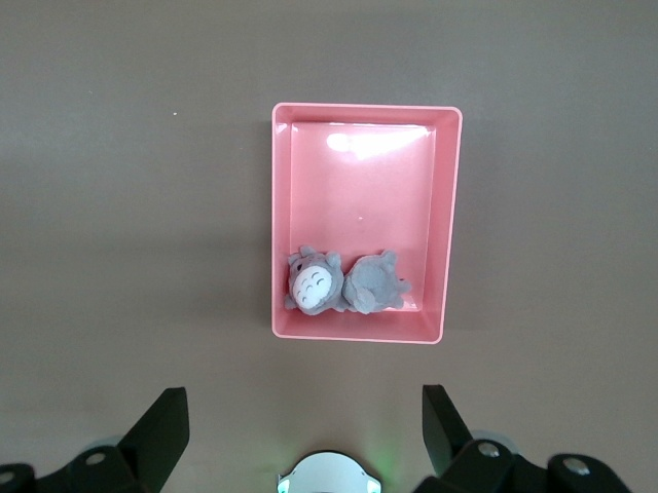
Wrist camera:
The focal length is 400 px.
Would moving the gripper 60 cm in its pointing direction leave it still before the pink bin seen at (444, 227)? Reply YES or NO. NO
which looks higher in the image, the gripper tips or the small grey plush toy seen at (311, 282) the small grey plush toy seen at (311, 282)
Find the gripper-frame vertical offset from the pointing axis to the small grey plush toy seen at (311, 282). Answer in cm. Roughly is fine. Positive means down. 4
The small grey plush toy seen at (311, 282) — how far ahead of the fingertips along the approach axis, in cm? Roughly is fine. 41
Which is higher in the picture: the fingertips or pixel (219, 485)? the fingertips
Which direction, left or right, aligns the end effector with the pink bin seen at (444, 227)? right
